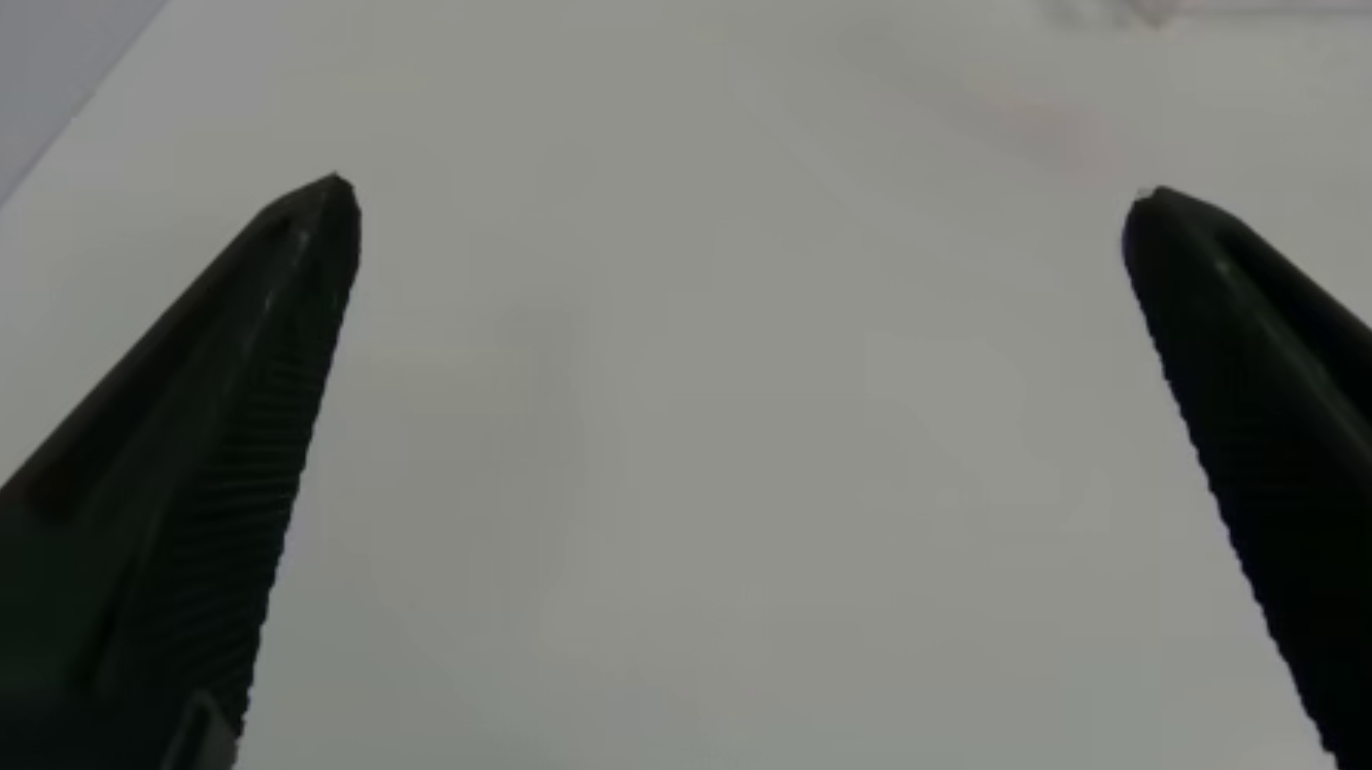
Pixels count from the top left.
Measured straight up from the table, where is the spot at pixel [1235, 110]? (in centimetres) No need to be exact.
Its height is 0 cm.
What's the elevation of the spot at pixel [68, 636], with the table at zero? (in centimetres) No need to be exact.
Its height is 18 cm.
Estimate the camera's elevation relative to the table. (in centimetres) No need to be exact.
It's 24 cm up.
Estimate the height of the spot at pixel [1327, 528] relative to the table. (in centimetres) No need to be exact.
It's 16 cm up.
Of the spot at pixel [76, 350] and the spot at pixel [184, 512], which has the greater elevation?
It's the spot at pixel [184, 512].
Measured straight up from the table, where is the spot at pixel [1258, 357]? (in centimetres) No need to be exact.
Its height is 17 cm.
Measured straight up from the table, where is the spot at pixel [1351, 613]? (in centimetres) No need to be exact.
It's 16 cm up.
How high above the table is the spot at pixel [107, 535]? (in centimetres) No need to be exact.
Its height is 18 cm.
